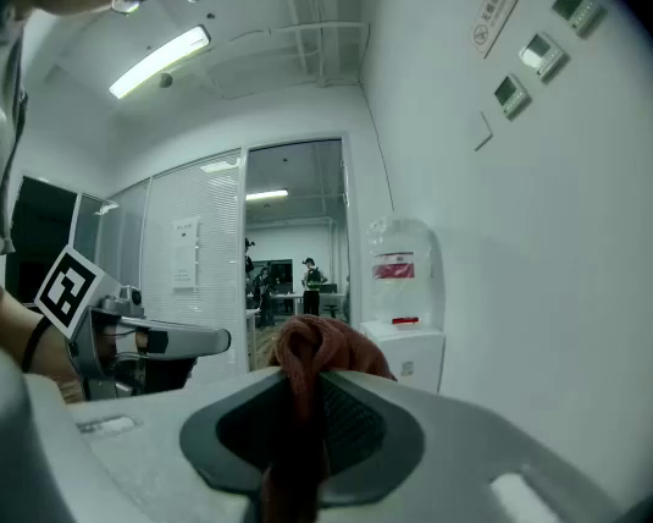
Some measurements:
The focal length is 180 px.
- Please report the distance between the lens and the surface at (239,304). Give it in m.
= 1.403
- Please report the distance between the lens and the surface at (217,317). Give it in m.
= 1.393
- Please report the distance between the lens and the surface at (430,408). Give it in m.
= 0.051
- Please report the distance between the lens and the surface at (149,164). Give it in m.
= 1.630
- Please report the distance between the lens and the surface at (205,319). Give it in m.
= 1.392
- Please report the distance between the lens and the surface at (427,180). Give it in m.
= 0.768
